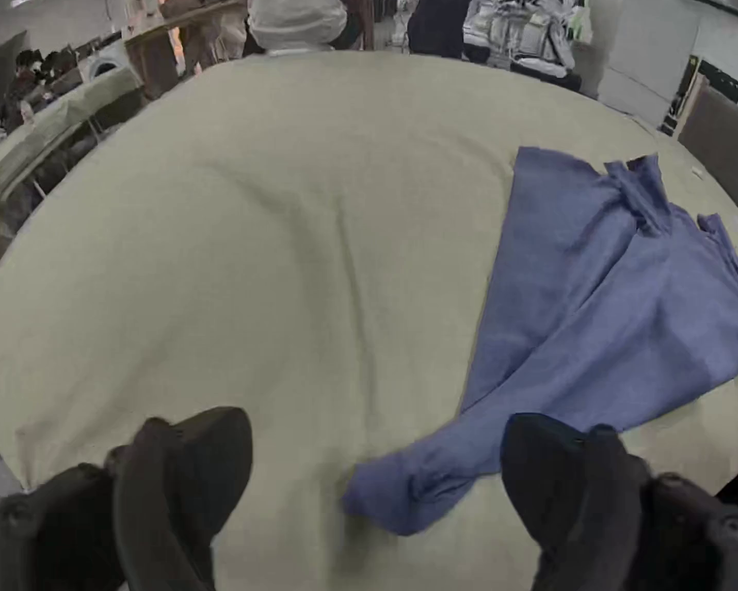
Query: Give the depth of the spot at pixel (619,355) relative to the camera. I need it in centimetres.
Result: 17.3 centimetres.
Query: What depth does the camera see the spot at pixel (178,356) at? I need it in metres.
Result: 0.177 metres.
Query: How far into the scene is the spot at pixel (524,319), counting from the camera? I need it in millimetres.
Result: 194 millimetres.
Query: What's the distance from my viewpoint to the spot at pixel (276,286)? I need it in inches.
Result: 8.2 inches.
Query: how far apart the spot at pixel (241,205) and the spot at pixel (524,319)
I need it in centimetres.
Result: 27.0 centimetres.
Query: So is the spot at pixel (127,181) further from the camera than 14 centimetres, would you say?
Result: Yes.
